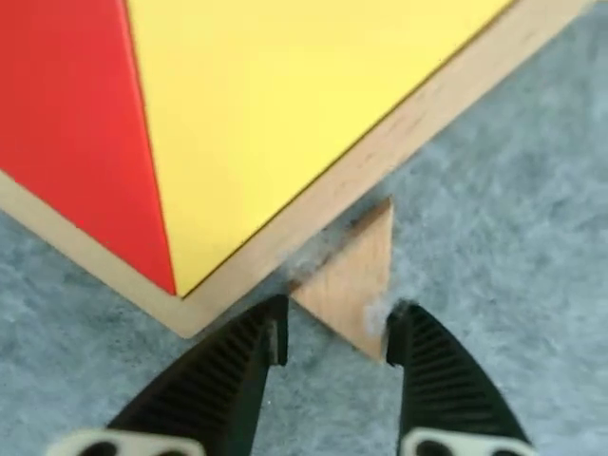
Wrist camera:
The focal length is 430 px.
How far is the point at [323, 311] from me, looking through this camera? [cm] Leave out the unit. 11.3
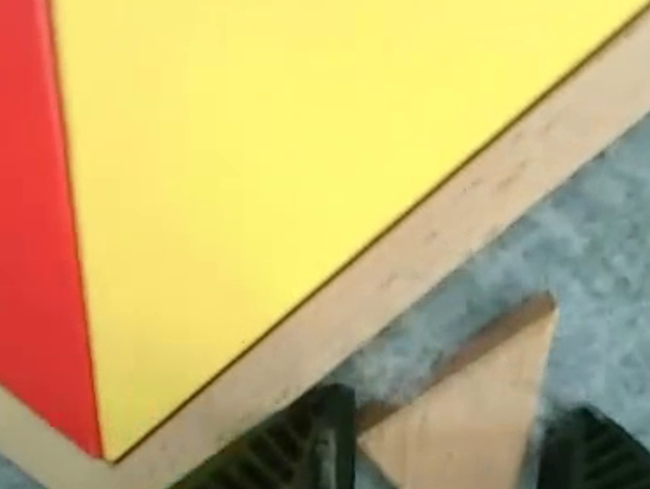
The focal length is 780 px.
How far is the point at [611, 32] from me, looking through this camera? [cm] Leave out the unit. 8.8
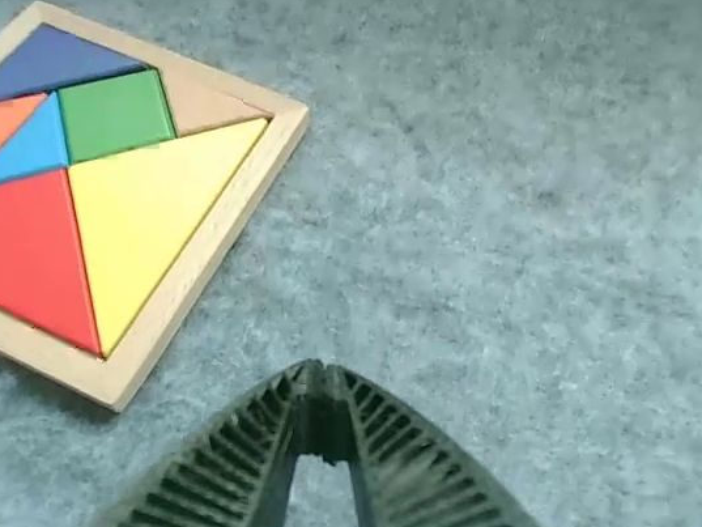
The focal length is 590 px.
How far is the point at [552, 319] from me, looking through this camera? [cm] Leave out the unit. 19.0
